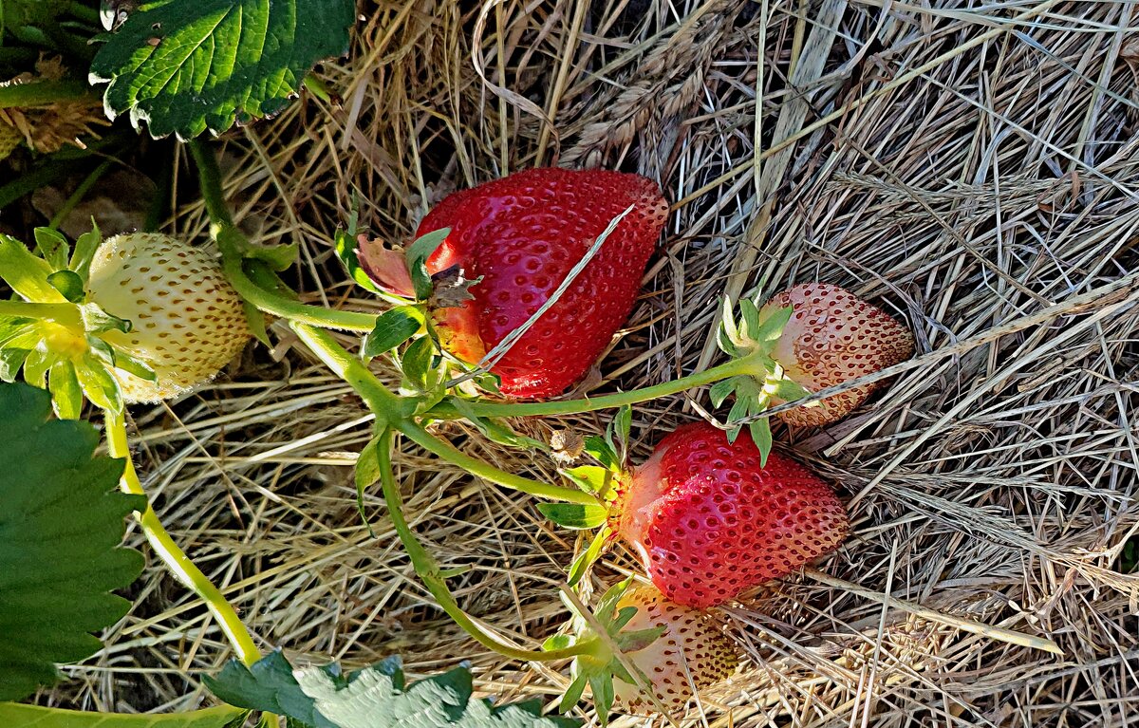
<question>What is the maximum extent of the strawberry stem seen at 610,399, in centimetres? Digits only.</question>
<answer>5.2</answer>
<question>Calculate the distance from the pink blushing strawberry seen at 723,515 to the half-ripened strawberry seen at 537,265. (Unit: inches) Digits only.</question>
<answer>2.1</answer>
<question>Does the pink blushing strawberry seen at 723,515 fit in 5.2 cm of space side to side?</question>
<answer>yes</answer>
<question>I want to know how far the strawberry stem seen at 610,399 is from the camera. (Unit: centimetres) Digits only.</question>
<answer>20.4</answer>
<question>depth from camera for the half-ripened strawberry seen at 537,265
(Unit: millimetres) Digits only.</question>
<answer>220</answer>
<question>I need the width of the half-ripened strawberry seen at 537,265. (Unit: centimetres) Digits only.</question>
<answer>3.6</answer>
